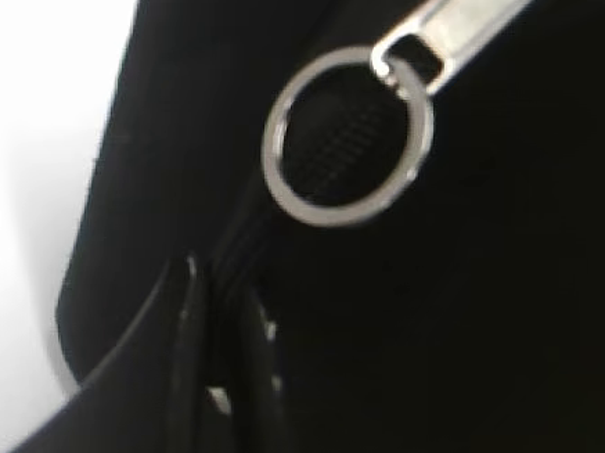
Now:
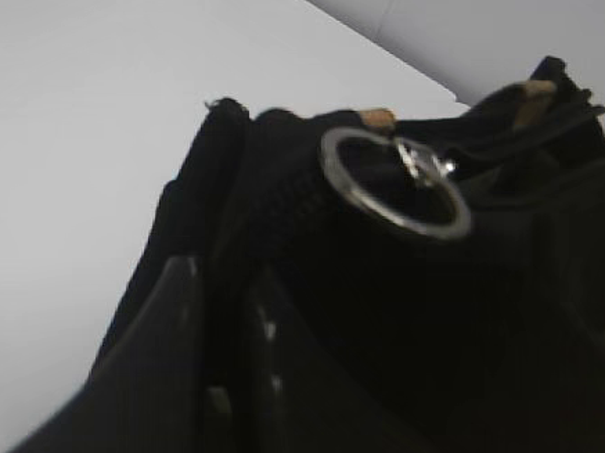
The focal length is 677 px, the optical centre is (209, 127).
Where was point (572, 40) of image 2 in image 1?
out of view
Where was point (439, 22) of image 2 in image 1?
out of view
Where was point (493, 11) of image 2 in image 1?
out of view
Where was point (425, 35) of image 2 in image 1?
out of view
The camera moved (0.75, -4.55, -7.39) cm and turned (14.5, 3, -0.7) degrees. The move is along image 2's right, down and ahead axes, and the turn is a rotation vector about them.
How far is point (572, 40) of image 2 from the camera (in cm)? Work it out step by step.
Match in image 1: out of view, so can't triangulate
Depth ≈ 68.5 cm
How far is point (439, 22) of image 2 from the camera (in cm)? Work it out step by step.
Match in image 1: out of view, so can't triangulate
Depth ≈ 81.5 cm
